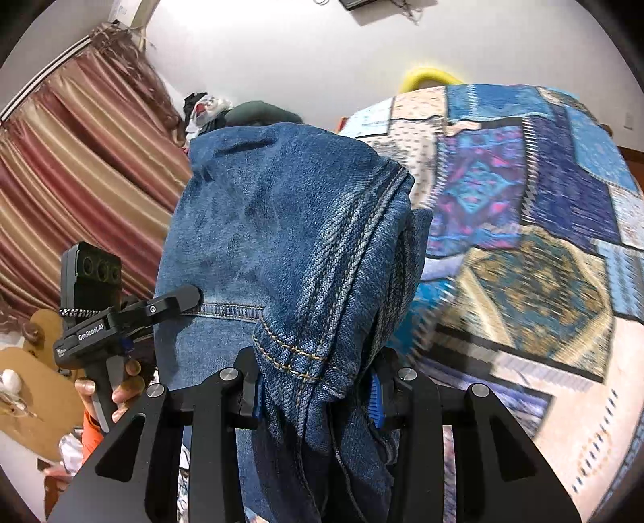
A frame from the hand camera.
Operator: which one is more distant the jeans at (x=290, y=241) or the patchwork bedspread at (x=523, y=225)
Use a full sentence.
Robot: For the jeans at (x=290, y=241) versus the patchwork bedspread at (x=523, y=225), the deeper object is the patchwork bedspread.
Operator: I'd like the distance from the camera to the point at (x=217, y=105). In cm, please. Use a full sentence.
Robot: From the lens, the point at (x=217, y=105) is about 124.0 cm away.
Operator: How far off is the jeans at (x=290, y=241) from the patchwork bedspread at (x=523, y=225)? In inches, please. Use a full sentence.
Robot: The vector from the patchwork bedspread at (x=523, y=225) to the jeans at (x=290, y=241) has a length of 12.1 in.
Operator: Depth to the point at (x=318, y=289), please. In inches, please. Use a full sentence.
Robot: In camera coordinates, the point at (x=318, y=289) has a depth of 3.0 in.
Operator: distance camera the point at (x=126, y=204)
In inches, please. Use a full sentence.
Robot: The estimated depth of the point at (x=126, y=204) from the camera is 48.5 in.
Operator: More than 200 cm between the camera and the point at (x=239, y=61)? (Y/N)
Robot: N.
